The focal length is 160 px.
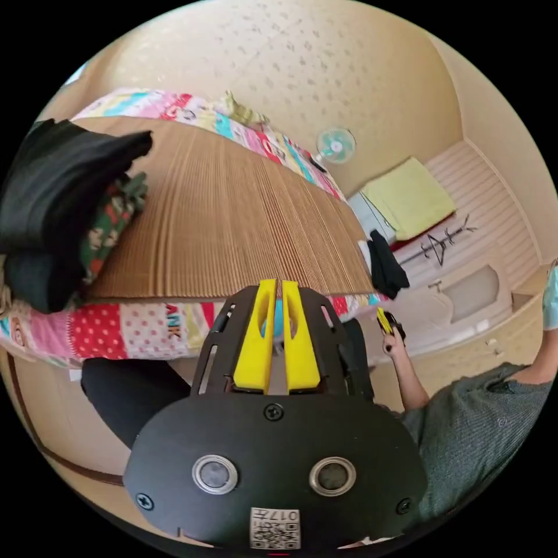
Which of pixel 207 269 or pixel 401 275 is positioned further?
pixel 401 275

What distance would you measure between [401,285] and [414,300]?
166.4cm

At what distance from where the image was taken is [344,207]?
1.288 meters

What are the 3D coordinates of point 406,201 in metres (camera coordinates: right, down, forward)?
(1.803, -1.197, 1.773)

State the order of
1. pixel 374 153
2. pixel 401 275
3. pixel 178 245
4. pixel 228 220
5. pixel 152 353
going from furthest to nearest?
pixel 374 153, pixel 401 275, pixel 228 220, pixel 178 245, pixel 152 353

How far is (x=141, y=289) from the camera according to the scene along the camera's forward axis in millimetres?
252

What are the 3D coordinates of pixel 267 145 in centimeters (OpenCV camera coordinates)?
(-10.8, -105.8, 97.2)

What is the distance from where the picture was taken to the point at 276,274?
1.662 ft

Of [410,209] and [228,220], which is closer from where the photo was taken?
[228,220]

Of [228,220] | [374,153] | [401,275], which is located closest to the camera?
[228,220]

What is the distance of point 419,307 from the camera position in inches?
76.22

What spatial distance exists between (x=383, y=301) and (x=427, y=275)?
1671mm

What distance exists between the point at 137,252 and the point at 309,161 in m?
1.743

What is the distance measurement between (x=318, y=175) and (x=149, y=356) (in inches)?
65.60

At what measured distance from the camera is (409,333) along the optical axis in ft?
6.665

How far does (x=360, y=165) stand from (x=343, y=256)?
6.580 ft

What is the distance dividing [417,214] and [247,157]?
2.317 m

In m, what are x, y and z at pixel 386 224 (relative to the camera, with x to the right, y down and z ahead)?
(1.502, -0.866, 1.984)

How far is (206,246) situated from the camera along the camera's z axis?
1.269ft

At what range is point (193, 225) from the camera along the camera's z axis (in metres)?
0.384

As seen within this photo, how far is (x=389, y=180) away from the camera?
1.893 meters

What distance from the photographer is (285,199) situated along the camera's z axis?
75.0cm

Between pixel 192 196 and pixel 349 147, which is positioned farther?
pixel 349 147
